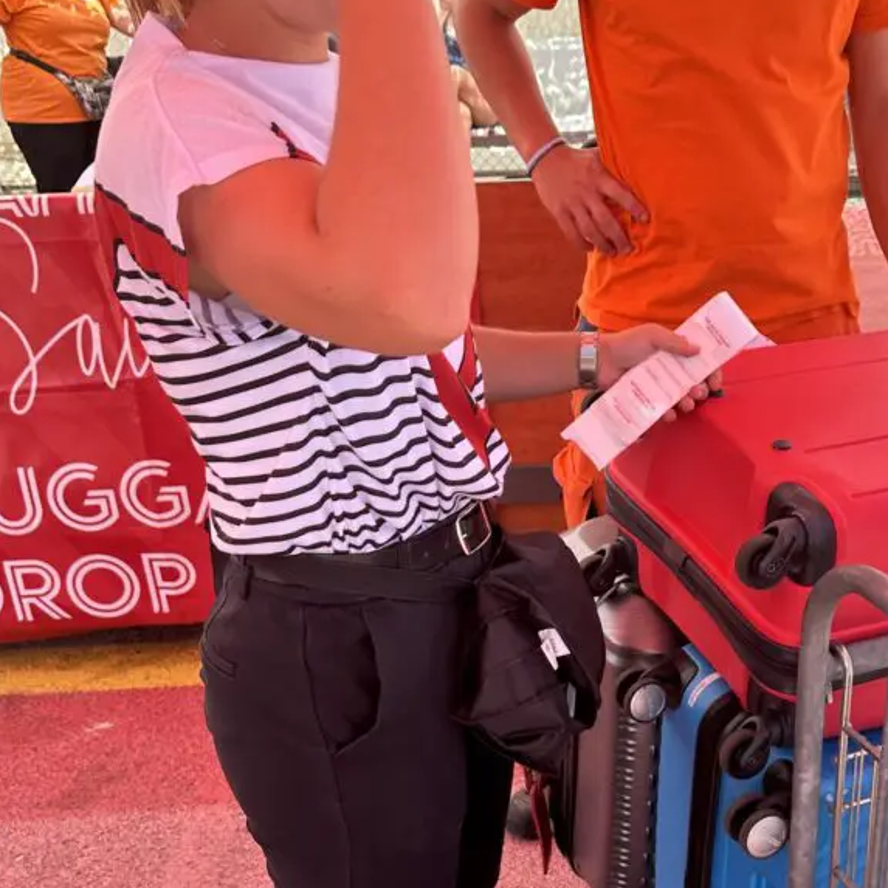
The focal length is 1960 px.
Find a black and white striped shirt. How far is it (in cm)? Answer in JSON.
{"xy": [254, 368], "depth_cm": 173.3}
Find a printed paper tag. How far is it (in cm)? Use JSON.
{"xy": [662, 382], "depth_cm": 204.1}
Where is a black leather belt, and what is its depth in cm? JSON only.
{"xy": [394, 555], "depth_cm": 186.6}
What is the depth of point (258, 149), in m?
1.624
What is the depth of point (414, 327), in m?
1.620
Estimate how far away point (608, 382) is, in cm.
209.0
